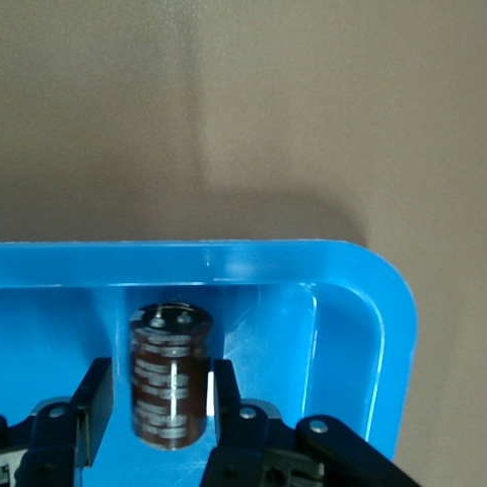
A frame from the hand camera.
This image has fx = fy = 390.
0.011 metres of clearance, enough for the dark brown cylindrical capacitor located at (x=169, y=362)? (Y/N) N
